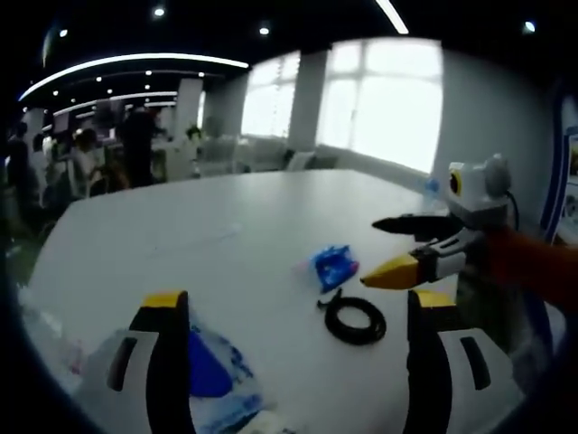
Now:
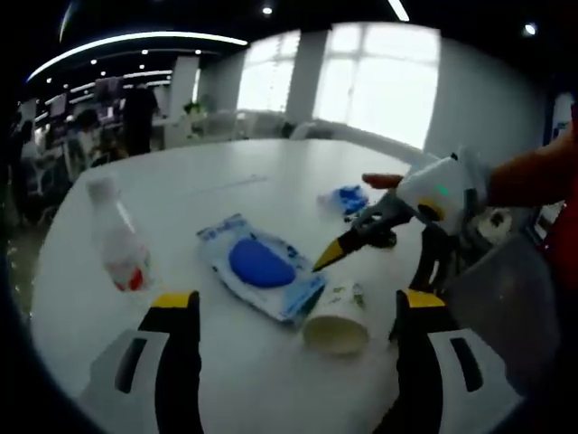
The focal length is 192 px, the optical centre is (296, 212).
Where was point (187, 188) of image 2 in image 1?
[150, 247]
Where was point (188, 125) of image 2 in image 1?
[191, 149]
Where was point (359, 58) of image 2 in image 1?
[361, 78]
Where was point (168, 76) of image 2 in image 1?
[174, 97]
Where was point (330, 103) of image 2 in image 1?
[333, 127]
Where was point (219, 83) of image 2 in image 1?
[224, 106]
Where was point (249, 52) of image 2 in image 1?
[252, 75]
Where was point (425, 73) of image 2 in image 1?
[429, 90]
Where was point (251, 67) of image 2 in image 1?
[254, 90]
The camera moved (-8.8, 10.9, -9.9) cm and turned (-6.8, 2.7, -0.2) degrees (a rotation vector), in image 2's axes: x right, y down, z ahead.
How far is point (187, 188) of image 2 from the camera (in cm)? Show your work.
Same point in image 1: (150, 247)
Lens distortion: too large to triangulate
Estimated depth ≈ 46.8 cm
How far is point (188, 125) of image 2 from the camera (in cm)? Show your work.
Same point in image 1: (191, 149)
Lens distortion: too large to triangulate
Estimated depth ≈ 236.7 cm
